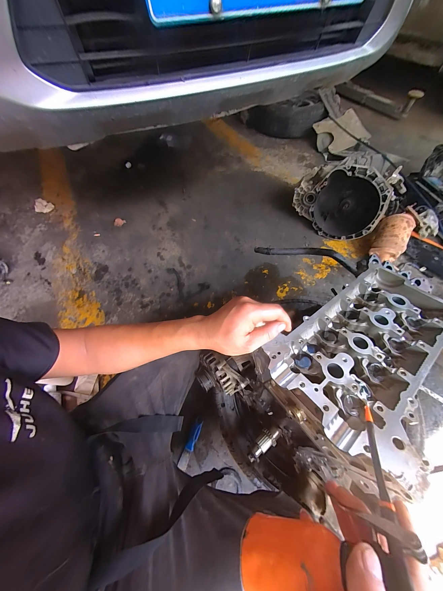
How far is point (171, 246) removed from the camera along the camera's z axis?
116.8cm

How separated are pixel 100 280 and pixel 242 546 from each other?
1.169 m

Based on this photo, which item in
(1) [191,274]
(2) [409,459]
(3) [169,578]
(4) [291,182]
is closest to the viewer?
(2) [409,459]

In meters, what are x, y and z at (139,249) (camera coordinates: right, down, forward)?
(-0.505, -0.285, 1.211)

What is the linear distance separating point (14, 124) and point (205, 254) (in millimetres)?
808

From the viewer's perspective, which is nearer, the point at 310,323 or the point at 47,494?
the point at 47,494

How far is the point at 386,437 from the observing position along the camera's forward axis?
0.830 ft

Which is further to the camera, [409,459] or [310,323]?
[310,323]

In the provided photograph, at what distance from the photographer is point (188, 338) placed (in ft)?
0.992

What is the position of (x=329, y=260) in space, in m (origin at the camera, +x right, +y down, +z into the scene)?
(0.576, -0.185, 1.053)

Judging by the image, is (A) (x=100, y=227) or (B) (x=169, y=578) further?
(A) (x=100, y=227)

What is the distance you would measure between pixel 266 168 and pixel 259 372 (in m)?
1.735

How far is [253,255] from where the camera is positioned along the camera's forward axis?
3.600 feet

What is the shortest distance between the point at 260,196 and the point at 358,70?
2.610 ft

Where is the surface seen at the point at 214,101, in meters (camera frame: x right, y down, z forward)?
(-0.015, -0.438, 0.445)

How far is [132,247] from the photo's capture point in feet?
4.025

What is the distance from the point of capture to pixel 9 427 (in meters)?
0.202

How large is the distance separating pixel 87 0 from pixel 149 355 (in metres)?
0.575

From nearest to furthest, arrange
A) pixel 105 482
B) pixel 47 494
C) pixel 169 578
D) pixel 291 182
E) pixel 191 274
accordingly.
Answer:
1. pixel 47 494
2. pixel 169 578
3. pixel 105 482
4. pixel 191 274
5. pixel 291 182

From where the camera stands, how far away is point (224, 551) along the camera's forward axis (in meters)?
0.305

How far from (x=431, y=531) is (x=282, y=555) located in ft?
2.684

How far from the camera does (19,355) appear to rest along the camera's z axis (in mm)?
255

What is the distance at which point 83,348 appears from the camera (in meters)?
0.333
